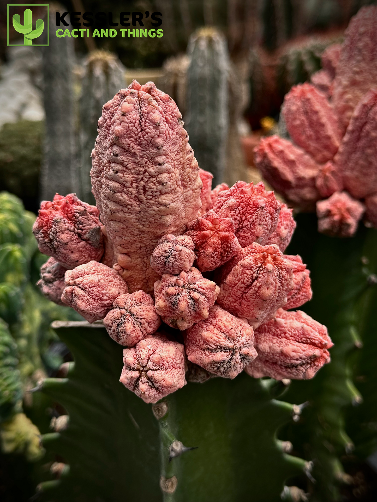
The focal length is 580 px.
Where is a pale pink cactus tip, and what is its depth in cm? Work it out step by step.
Pixel: (290, 347)
Endpoints: (245, 369), (327, 334)
Size in pixels = sqrt((327 - 245)^2 + (369 - 334)^2) = 89 px
Real size ≈ 2.8 cm
Depth = focal length * real size / size in pixels = 580 * 2.8 / 89 = 18.2 cm
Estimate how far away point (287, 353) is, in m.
0.178
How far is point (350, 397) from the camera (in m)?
0.251
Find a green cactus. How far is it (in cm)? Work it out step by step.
Pixel: (208, 100)
Endpoints: (205, 28), (214, 185)
Size in pixels = sqrt((214 - 205)^2 + (185 - 28)^2) = 157 px
Real size ≈ 12.9 cm
Depth = focal length * real size / size in pixels = 580 * 12.9 / 157 = 47.7 cm
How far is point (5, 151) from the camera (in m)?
0.666
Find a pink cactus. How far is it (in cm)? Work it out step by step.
Pixel: (142, 178)
Endpoints: (141, 288), (143, 85)
Size in pixels = sqrt((143 - 141)^2 + (288 - 85)^2) = 203 px
Real size ≈ 5.9 cm
Depth = focal length * real size / size in pixels = 580 * 5.9 / 203 = 16.9 cm
